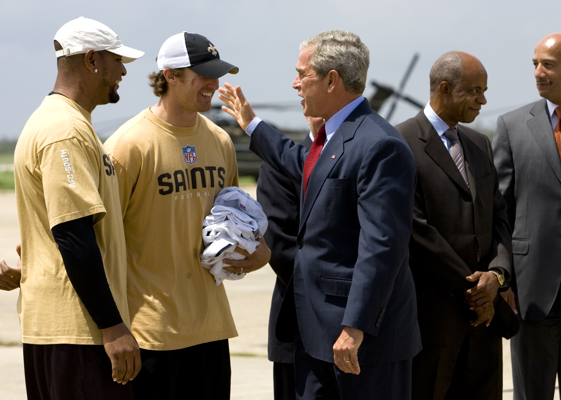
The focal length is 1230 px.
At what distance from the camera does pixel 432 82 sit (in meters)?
7.05

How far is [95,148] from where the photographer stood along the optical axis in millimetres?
4719

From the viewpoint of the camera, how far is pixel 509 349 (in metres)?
11.6

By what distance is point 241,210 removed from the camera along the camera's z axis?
587cm

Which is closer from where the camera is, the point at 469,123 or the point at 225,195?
the point at 225,195

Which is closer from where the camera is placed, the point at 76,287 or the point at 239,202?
the point at 76,287

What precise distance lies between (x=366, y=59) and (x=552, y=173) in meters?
2.28

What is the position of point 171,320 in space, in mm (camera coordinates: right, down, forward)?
(-496, 546, 5582)

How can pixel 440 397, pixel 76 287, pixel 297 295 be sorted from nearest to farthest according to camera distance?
1. pixel 76 287
2. pixel 297 295
3. pixel 440 397

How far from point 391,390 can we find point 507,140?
9.64 feet

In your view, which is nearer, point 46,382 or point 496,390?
point 46,382

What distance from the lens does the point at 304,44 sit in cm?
548

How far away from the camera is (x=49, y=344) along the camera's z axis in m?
4.52

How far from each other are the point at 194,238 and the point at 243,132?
50435 mm

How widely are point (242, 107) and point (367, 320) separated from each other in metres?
1.61

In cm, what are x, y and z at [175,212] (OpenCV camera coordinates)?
(-49, 6, 571)

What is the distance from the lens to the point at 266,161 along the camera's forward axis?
238 inches

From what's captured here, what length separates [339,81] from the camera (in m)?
5.24

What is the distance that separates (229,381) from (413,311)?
1.18 m

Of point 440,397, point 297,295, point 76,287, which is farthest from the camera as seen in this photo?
point 440,397

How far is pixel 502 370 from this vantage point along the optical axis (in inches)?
293

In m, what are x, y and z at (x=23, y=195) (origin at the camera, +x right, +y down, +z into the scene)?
(-0.98, -0.02, 4.67)

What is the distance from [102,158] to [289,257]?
1891 millimetres
